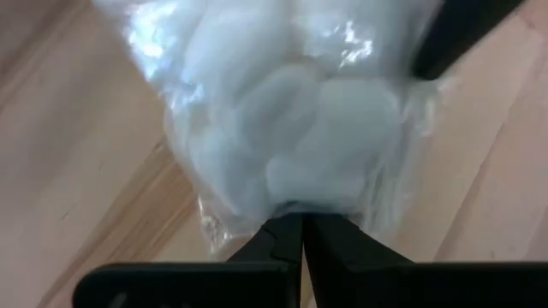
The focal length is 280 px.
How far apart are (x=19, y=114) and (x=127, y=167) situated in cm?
3.9

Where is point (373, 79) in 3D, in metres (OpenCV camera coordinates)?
(0.038, -0.030, 0.108)

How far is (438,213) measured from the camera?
0.427ft

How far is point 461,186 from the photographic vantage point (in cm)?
13.4

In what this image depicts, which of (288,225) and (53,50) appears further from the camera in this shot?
(53,50)

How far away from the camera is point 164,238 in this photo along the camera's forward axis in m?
0.104

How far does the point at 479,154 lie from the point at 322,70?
0.096m

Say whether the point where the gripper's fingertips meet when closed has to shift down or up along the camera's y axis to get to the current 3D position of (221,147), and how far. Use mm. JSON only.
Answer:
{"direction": "up", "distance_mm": 22}

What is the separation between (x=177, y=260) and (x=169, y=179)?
0.102 ft

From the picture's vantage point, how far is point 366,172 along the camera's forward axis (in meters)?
0.106

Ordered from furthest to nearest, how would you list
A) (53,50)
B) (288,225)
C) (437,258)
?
(437,258) → (53,50) → (288,225)

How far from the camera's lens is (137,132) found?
102mm

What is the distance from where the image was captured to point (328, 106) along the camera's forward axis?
9.8cm

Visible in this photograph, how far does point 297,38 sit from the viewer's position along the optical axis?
0.343 feet

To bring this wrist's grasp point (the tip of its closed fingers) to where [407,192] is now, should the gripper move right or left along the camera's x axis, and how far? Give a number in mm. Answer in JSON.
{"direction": "right", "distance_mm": 50}

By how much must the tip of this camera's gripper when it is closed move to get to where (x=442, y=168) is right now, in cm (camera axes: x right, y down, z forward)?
(6.9, -1.4, 2.2)

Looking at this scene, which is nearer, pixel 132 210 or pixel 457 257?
pixel 132 210

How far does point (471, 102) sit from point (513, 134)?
30 mm

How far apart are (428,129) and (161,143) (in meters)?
0.117

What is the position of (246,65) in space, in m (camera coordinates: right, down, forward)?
(-0.011, -0.033, 0.100)

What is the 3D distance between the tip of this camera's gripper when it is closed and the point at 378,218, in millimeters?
36

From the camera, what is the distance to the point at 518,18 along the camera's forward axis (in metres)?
0.144

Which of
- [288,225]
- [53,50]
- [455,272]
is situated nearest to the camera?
[455,272]

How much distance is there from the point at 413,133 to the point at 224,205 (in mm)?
90

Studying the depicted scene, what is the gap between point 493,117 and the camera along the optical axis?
5.47 inches

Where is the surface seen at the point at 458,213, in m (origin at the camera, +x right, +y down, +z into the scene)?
(0.088, 0.027, 0.133)
